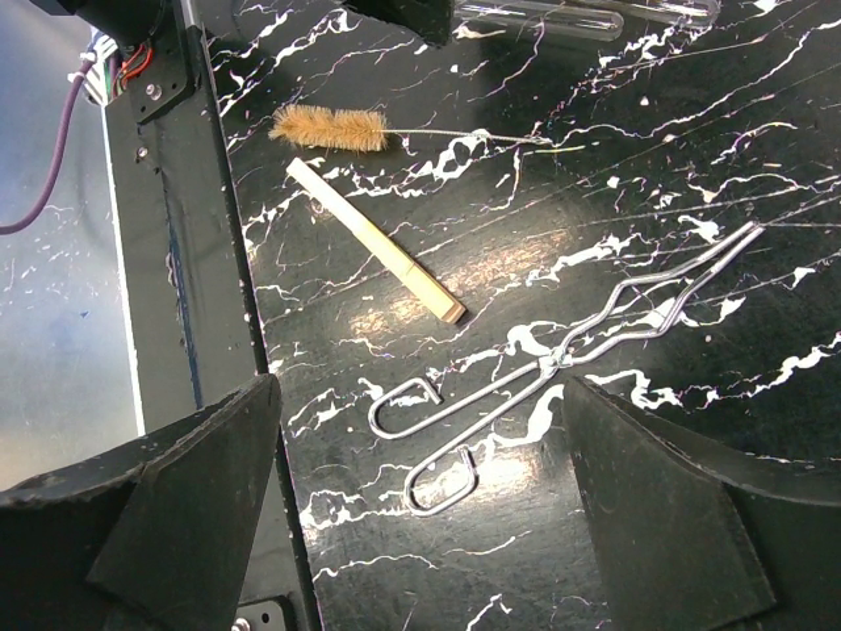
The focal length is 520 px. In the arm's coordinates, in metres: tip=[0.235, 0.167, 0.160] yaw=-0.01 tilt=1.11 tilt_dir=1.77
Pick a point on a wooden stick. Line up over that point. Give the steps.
Wooden stick: at (439, 301)
Spot straight below the gripper: (529, 404)
Offset right in the image ≈ -0.047 m
Offset up in the image ≈ 0.060 m
Image right, in the arm's axes = (cos(yaw), sin(yaw)) = (cos(-0.01), sin(-0.01)) = (1.000, -0.010)
Image up, in the arm's axes = (-sin(yaw), cos(yaw)) = (0.010, 1.000)
Move = offset right × image right + offset up × image up = -0.047 × (1.000, -0.010) + 0.060 × (0.010, 1.000) = (-0.046, 0.060) m
Goal = tip + move = (0.235, 0.167) + (-0.046, 0.060) = (0.189, 0.227) m
Length of the move = √((-0.046)² + 0.060²) = 0.076 m
Lined up before moving (within 0.02 m)? 0.076 ≥ 0.02, so no
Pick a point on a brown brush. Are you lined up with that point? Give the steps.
Brown brush: at (310, 125)
Spot straight below the gripper: (529, 404)
Offset right in the image ≈ -0.141 m
Offset up in the image ≈ 0.196 m
Image right, in the arm's axes = (cos(yaw), sin(yaw)) = (cos(-0.01), sin(-0.01)) = (1.000, -0.010)
Image up, in the arm's axes = (-sin(yaw), cos(yaw)) = (0.010, 1.000)
Move = offset right × image right + offset up × image up = -0.141 × (1.000, -0.010) + 0.196 × (0.010, 1.000) = (-0.139, 0.197) m
Goal = tip + move = (0.235, 0.167) + (-0.139, 0.197) = (0.096, 0.364) m
Length of the move = √((-0.139)² + 0.197²) = 0.241 m
Lined up (within 0.02 m)? 0.241 ≥ 0.02, so no
